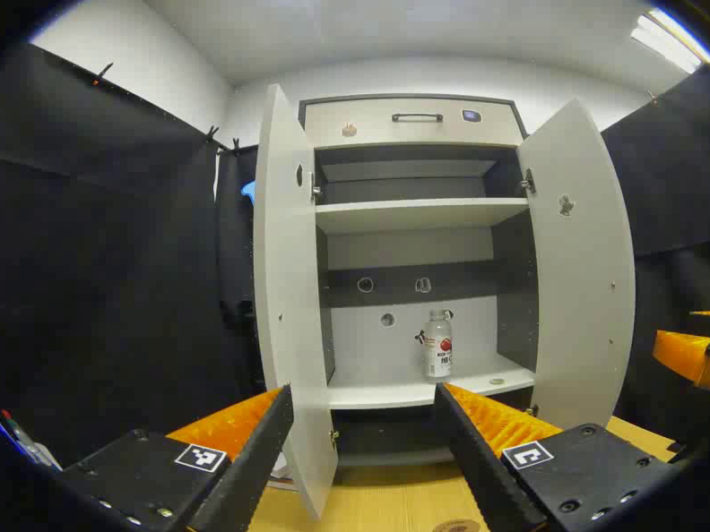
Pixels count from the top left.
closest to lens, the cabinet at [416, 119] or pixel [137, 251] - the cabinet at [416, 119]
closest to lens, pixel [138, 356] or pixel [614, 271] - pixel [614, 271]
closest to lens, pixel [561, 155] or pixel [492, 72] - pixel [561, 155]
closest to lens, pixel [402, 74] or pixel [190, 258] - pixel [190, 258]
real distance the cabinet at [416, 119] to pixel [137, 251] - 0.886m
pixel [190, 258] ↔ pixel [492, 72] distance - 2.327m
